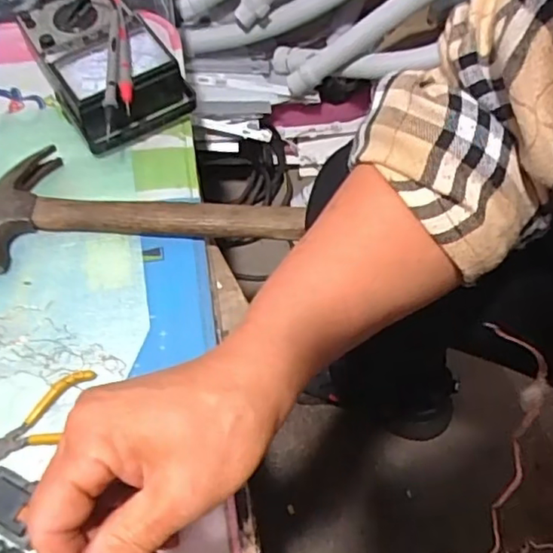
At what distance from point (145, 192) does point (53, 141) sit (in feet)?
0.379

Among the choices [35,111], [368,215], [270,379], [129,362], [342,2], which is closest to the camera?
[270,379]

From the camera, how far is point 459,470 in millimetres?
734

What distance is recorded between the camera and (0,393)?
0.466 metres

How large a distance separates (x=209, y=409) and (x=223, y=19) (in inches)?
30.59

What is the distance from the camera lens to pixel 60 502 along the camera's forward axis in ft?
0.709

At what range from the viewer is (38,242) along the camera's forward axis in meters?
0.540

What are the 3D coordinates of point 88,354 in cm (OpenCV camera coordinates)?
(-15.8, 6.6, 48.3)

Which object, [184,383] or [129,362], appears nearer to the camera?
[184,383]

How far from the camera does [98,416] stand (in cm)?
22.4

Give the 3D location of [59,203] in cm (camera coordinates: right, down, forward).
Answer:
(-19.8, -6.5, 53.5)

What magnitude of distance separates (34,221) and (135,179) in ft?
0.334

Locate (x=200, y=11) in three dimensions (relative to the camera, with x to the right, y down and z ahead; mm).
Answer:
(-107, -366, 855)

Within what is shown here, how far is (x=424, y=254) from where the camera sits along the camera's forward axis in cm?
29.1

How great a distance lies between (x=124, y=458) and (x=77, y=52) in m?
0.490

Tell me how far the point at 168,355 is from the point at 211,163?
0.474 metres

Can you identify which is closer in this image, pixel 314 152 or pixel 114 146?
pixel 114 146

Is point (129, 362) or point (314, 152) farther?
point (314, 152)

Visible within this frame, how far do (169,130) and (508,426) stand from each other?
21.84 inches

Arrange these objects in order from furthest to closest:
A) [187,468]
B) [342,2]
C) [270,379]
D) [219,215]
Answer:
[342,2], [219,215], [270,379], [187,468]

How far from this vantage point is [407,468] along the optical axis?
2.414 ft

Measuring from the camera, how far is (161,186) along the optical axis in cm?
57.4

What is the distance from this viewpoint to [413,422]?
72.8 cm
